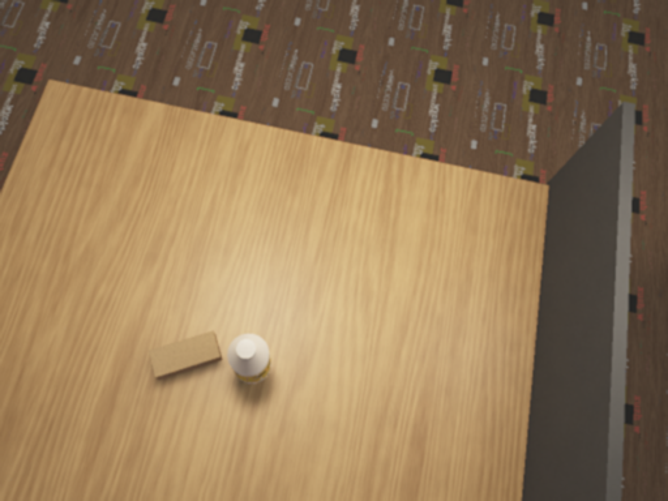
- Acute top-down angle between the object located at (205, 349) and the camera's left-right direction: 19°
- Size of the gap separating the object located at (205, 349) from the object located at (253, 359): 0.8 inches
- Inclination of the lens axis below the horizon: 71°
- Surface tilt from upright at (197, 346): 90°
